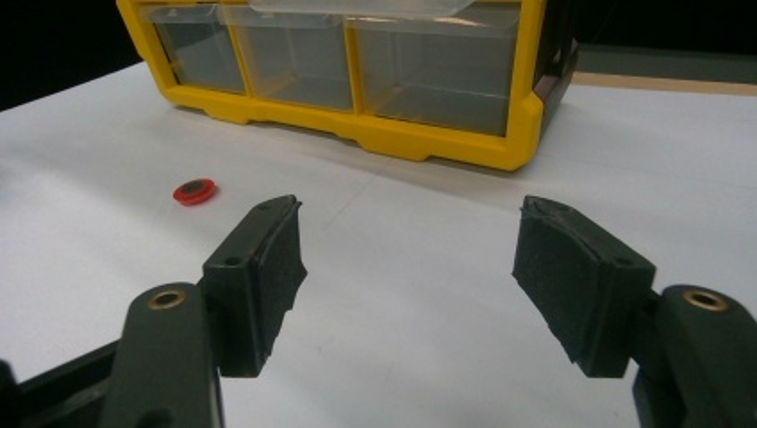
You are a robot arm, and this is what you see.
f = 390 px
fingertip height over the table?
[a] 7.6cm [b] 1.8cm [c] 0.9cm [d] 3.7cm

a

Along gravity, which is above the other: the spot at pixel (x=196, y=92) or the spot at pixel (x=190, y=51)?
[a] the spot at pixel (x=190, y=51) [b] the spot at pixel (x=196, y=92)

a

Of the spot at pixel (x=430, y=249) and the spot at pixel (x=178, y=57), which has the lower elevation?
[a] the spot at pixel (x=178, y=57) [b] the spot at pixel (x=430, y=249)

b

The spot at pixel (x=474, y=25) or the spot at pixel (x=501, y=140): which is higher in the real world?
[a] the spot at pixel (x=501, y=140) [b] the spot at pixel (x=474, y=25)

b

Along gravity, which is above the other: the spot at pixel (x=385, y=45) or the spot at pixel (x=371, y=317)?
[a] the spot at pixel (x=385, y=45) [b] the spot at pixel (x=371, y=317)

a

